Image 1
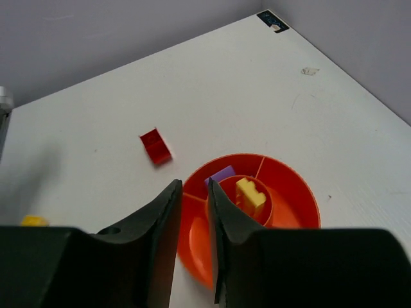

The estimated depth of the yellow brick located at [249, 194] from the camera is 0.231 metres.
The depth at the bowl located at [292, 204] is 0.289 metres.
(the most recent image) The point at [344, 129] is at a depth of 0.393 metres.
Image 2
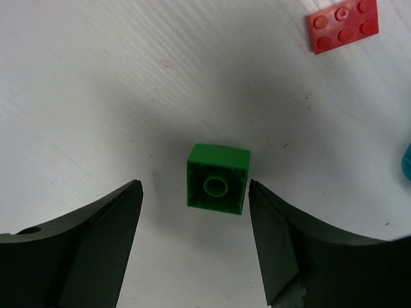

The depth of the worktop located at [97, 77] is 0.143 metres.
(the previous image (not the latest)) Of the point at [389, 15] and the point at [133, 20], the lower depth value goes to the point at [389, 15].
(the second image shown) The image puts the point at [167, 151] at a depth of 0.159 metres.
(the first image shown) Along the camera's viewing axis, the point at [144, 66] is 0.612 metres out.
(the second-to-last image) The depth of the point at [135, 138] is 0.477 metres.
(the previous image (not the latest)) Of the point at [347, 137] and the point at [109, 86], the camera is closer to the point at [347, 137].
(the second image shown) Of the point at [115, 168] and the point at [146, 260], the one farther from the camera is the point at [146, 260].
